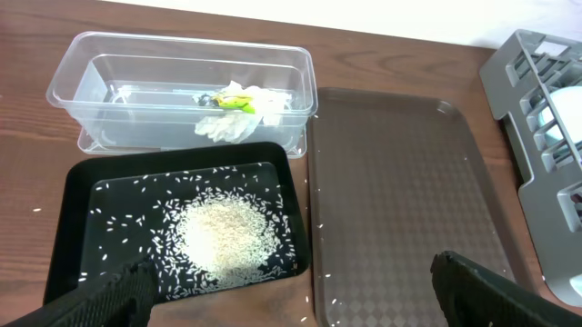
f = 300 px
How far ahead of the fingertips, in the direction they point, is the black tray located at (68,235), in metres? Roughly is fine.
roughly 0.19 metres
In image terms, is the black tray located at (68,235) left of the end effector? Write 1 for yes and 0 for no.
1
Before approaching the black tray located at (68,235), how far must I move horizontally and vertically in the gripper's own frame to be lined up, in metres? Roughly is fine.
left: 0.25 metres, then down: 0.15 metres
